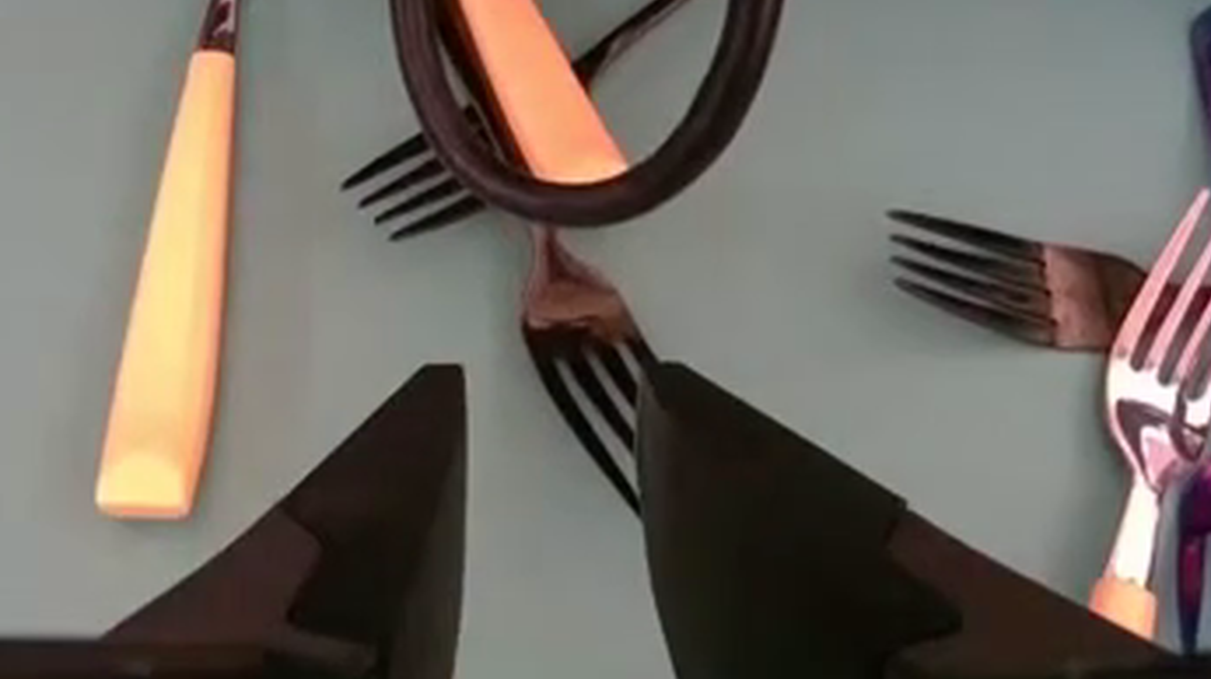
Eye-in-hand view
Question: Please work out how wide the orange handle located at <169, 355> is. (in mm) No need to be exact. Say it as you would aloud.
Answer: Nineteen millimetres

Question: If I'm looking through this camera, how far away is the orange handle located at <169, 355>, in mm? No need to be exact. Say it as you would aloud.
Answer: Two hundred thirty-two millimetres

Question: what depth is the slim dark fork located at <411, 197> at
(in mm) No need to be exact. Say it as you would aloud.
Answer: Two hundred sixty-four millimetres

